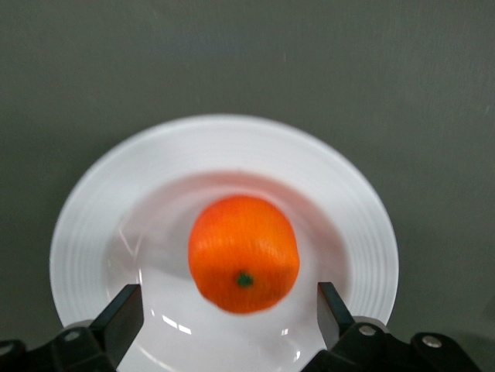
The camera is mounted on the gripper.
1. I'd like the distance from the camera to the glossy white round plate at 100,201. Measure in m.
0.175 m.
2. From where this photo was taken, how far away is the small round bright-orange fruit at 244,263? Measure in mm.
158 mm.
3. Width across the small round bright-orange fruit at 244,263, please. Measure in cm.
6.3 cm.
